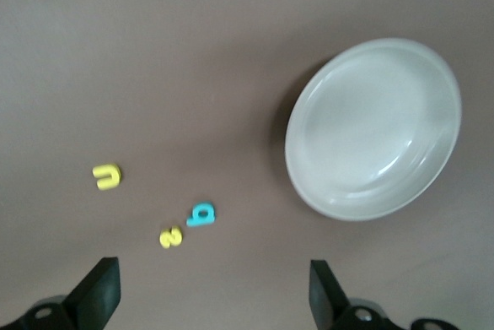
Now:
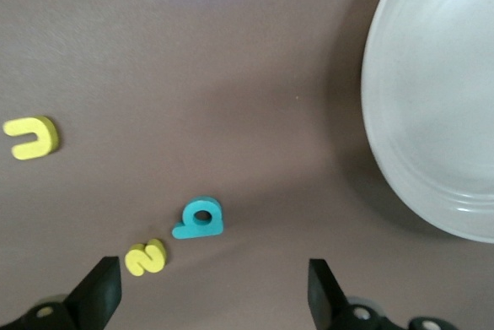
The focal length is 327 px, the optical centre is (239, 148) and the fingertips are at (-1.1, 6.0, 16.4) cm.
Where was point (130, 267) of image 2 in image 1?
[162, 242]
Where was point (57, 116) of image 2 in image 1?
[120, 161]
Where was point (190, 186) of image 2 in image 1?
[196, 196]
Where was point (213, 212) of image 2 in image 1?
[209, 211]
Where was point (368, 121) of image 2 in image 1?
[287, 162]
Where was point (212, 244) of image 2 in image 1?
[208, 228]
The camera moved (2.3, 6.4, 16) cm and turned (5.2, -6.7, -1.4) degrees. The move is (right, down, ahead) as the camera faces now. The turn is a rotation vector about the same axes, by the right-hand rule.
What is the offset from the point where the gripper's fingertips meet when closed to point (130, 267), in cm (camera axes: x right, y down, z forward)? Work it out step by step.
Same point in image 1: (162, 242)
Lens distortion: small
Without the rotation = (162, 242) rotated by (-5.2, 6.7, 1.4) degrees = (197, 271)
Shift in x = 197 - 130 = 67 px
Pixels from centre = 197 - 239 = -42 px
Depth = (focal length × move right - pixels from centre × move ahead) / shift = (327 × 2.3 - (-42) × 16) / 67 = (752.1 - (-672)) / 67 = 1424.1 / 67 = 21.3 cm
Right of the camera = (x - centre x) × depth / focal length = (130 - 239) × 21.3 / 327 = -7.1 cm
Down from the camera = (y - centre y) × depth / focal length = (267 - 148) × 21.3 / 327 = 7.8 cm
From the fingertips = (right, down, depth) - fingertips = (-7.1, 7.8, 21.3) - (-1.1, 6.0, 16.4) = (-6.0, 1.8, 4.9) cm
Between the fingers? no
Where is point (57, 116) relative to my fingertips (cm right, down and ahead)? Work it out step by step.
Same point in image 1: (120, 161)
Lens distortion: small
Without the rotation = (120, 161) rotated by (-5.2, 6.7, 1.4) degrees = (160, 188)
Shift in x = 160 - 57 = 103 px
Pixels from centre = 160 - 239 = -79 px
Depth = (focal length × move right - pixels from centre × move ahead) / shift = (327 × 2.3 - (-79) × 16) / 103 = (752.1 - (-1264)) / 103 = 2016.1 / 103 = 19.6 cm
Right of the camera = (x - centre x) × depth / focal length = (57 - 239) × 19.6 / 327 = -10.9 cm
Down from the camera = (y - centre y) × depth / focal length = (116 - 148) × 19.6 / 327 = -1.9 cm
From the fingertips = (right, down, depth) - fingertips = (-10.9, -1.9, 19.6) - (-1.1, 6.0, 16.4) = (-9.8, -7.9, 3.2) cm
Between the fingers? no
